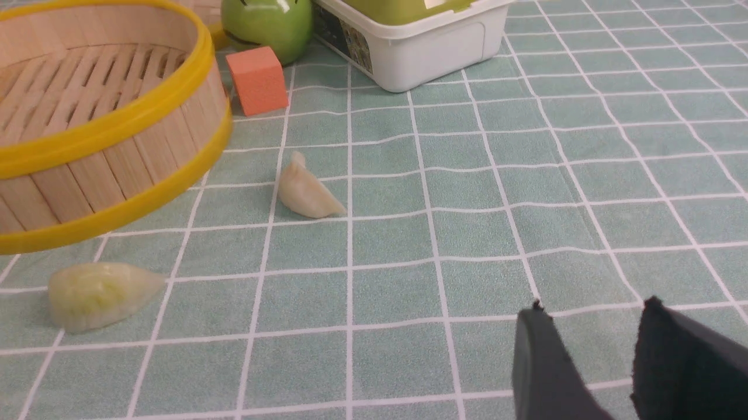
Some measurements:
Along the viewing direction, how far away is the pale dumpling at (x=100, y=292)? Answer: 259 mm
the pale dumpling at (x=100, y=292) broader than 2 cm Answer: Yep
